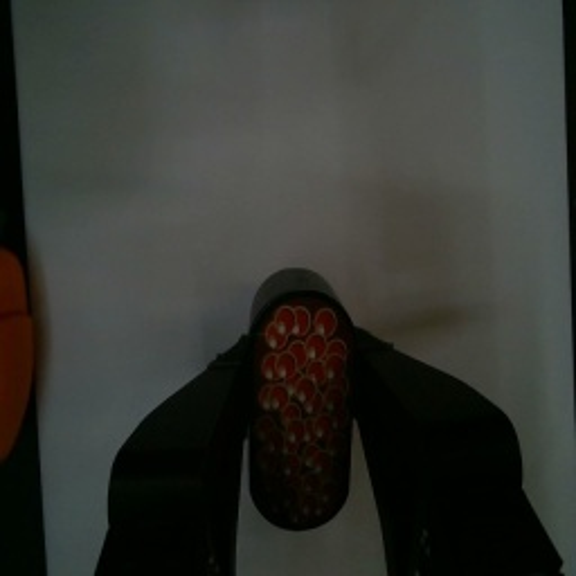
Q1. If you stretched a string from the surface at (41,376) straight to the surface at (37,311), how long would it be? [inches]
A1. 0.9 inches

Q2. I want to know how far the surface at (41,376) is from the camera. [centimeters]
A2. 15.5 centimeters

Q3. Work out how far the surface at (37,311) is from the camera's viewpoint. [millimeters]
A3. 153 millimeters

